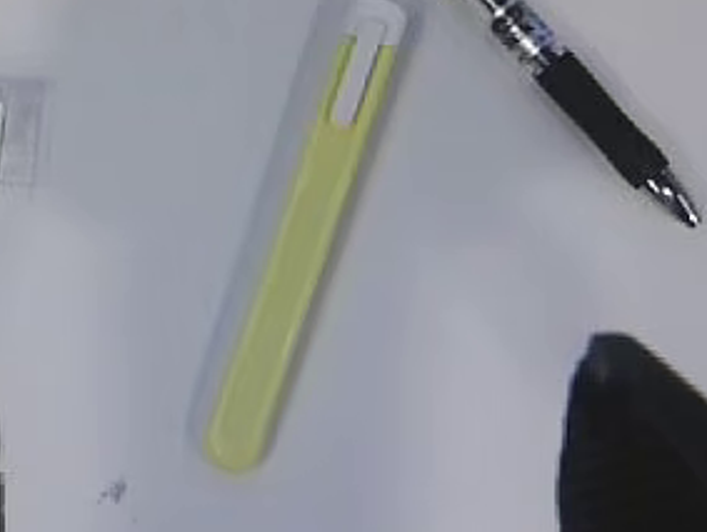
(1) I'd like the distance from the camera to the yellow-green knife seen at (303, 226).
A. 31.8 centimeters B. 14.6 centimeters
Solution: A
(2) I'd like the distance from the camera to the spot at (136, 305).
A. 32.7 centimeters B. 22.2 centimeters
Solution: A
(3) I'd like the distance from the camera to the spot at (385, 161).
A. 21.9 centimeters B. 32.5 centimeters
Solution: B
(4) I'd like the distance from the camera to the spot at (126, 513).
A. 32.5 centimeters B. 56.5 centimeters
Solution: A
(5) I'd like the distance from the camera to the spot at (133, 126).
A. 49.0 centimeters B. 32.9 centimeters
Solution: B
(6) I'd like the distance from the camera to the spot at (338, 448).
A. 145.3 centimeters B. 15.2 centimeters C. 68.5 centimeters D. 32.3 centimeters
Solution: D
